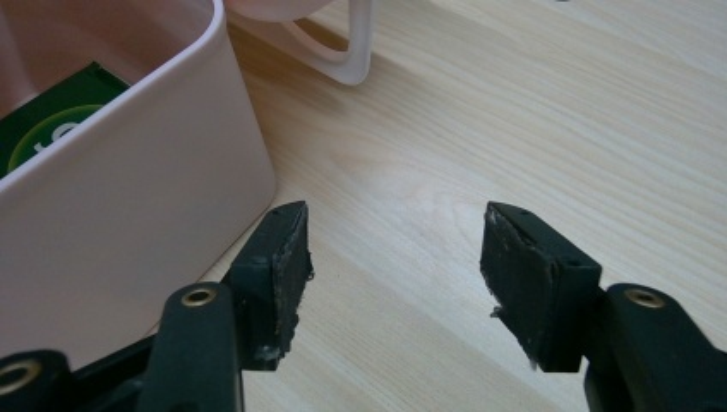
From the camera, how far is the spot at pixel (206, 296)?
A. 6.9 centimeters
B. 11.4 centimeters
C. 18.7 centimeters
-> A
I'd like to know the distance between the spot at pixel (206, 296) and the spot at pixel (189, 302).
-> 0.4 centimeters
Depth estimate for the spot at pixel (189, 302), please.
A. 6.6 centimeters
B. 31.8 centimeters
C. 14.5 centimeters
D. 69.7 centimeters
-> A
Along the viewing direction, how far away is the spot at pixel (672, 64)?
A. 135.3 centimeters
B. 13.8 centimeters
C. 29.6 centimeters
D. 63.3 centimeters
-> C
in the picture how much farther away the spot at pixel (426, 179) is than the spot at pixel (179, 174)
A. 9.9 centimeters
B. 4.5 centimeters
-> A
Find the distance between the spot at pixel (688, 184) and the camera.
A. 72.3 centimeters
B. 42.2 centimeters
C. 24.6 centimeters
D. 123.8 centimeters
-> C
How far away from the viewer does the spot at pixel (590, 210) sit?
A. 16.2 centimeters
B. 50.8 centimeters
C. 34.7 centimeters
D. 23.7 centimeters
-> D
